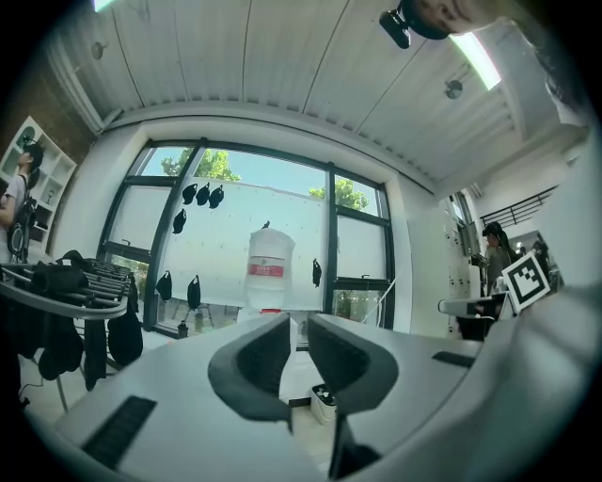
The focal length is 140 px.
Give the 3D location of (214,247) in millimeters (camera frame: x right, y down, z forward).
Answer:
(-822, 59, 1261)

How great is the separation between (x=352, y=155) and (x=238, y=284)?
6.607 ft

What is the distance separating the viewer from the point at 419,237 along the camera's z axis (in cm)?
137.8

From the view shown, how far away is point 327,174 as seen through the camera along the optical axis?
5.832ft

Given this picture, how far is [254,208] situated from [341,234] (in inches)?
40.19

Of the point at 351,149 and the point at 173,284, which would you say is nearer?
the point at 173,284

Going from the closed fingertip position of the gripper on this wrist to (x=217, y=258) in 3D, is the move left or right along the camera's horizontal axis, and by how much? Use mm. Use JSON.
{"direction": "left", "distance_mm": 790}

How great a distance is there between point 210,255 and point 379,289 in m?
1.907

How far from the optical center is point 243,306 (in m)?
1.199

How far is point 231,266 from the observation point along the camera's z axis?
1260 mm

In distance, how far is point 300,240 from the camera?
1.496 meters

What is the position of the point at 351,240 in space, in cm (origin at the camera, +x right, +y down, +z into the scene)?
(61.0, -0.7, 162.2)

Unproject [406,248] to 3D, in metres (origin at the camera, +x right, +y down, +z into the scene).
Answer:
(1.313, 0.086, 1.503)

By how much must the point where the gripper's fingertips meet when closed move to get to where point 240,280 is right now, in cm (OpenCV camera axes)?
(-56.4, 31.3, 114.1)

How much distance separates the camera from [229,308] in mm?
1175

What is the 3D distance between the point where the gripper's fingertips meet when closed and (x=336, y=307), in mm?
1524

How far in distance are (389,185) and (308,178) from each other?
49.71 inches

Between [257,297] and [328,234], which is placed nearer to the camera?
[257,297]

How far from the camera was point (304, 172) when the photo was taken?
69.89 inches

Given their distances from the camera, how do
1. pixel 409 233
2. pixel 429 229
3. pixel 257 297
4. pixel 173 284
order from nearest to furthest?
pixel 257 297 → pixel 173 284 → pixel 429 229 → pixel 409 233

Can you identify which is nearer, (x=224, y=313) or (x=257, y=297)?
(x=257, y=297)

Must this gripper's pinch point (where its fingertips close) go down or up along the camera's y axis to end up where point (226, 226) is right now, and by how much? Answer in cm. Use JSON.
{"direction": "up", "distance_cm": 20.2}

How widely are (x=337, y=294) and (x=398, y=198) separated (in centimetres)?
154.0

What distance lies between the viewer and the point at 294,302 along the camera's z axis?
132.0cm

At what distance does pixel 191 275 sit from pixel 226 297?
402 mm

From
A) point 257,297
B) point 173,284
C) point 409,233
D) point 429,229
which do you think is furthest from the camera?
point 409,233

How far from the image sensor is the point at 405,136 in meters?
1.405
